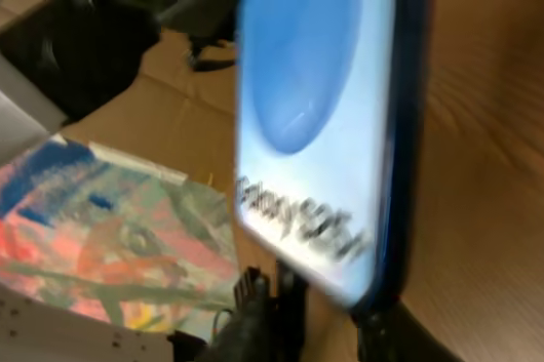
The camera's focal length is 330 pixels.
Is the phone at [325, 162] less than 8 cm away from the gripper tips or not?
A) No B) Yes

B) Yes

